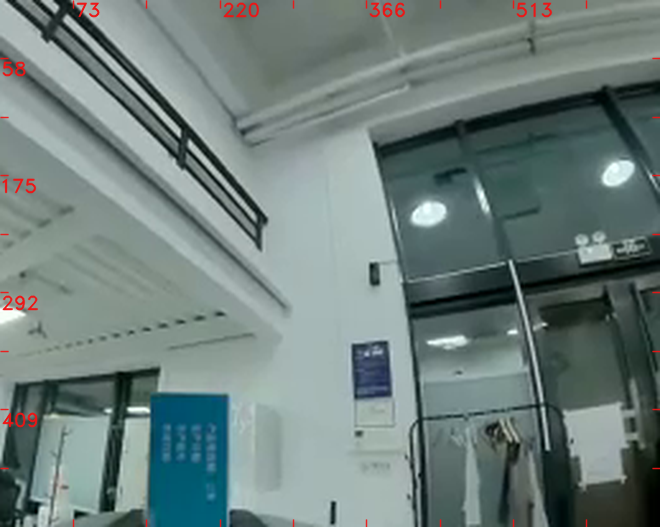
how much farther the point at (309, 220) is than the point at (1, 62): 2.57 metres
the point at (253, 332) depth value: 3.14 metres
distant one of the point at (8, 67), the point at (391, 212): the point at (391, 212)
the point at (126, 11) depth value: 2.72 metres
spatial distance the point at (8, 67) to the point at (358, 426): 2.94 metres
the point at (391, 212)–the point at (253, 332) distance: 1.67 metres
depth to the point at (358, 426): 2.70 metres
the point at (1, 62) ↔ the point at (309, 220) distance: 2.82 metres
